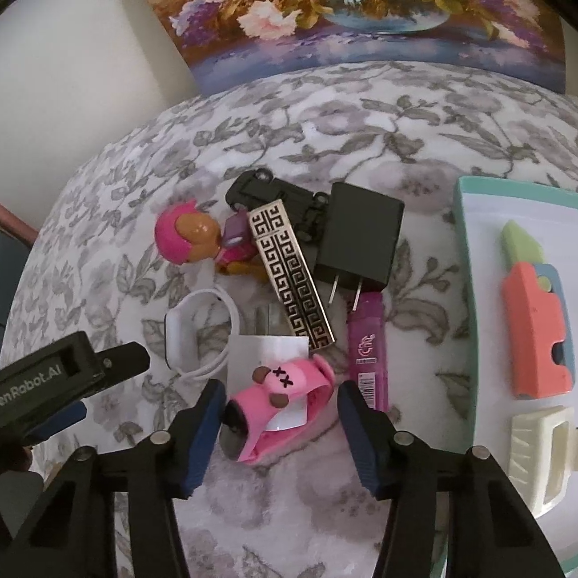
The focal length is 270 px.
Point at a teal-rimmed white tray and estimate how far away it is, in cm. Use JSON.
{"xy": [487, 319], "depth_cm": 11.4}
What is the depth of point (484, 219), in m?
0.13
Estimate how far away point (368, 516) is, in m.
0.11
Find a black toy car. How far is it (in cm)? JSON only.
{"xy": [269, 190], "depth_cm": 15.9}
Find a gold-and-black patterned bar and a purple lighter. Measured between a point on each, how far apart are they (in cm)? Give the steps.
Gold-and-black patterned bar: at (291, 276), depth ≈ 13.3 cm
Purple lighter: at (367, 355), depth ≈ 12.6 cm
Gap across the image ≈ 5.3 cm
Depth gap = 13.3 - 12.6 = 0.7 cm
Straight-line distance = √(gap across the image² + depth gap²) = √(5.3² + 0.7²) = 5.3 cm
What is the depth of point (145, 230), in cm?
24.2
